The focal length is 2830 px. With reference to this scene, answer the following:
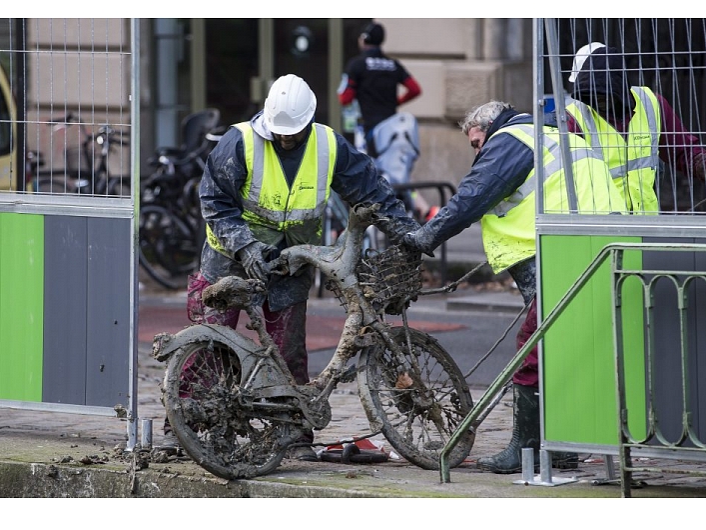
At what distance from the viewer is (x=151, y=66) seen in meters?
37.0

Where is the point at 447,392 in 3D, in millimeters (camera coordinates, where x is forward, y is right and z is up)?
(13837, 463, -622)

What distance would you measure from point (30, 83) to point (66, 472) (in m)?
19.8

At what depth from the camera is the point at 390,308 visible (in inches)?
541

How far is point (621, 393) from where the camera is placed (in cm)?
1177

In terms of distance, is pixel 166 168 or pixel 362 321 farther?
pixel 166 168

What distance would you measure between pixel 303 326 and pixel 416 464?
1277 millimetres

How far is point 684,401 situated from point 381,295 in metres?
2.28

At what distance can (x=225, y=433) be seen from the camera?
41.8ft

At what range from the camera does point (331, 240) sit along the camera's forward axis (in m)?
27.0

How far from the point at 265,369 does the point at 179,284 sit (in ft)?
49.8

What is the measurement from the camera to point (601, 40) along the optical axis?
67.1 feet

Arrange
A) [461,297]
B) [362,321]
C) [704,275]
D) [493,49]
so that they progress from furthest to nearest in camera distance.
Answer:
[493,49]
[461,297]
[362,321]
[704,275]

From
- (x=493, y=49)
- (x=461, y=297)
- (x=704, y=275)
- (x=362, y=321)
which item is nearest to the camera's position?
(x=704, y=275)

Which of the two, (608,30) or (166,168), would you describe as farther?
(166,168)

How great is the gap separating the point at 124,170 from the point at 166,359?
2112 cm

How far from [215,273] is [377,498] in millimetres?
2359

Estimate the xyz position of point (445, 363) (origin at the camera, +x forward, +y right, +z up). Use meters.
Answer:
(13.95, 0.46, -0.48)

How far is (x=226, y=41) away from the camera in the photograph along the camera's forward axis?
36715 millimetres

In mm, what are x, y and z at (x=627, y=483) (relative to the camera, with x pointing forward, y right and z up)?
(11891, 1152, -916)

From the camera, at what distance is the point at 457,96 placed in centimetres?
3218

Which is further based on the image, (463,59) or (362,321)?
(463,59)

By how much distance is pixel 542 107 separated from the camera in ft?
40.4
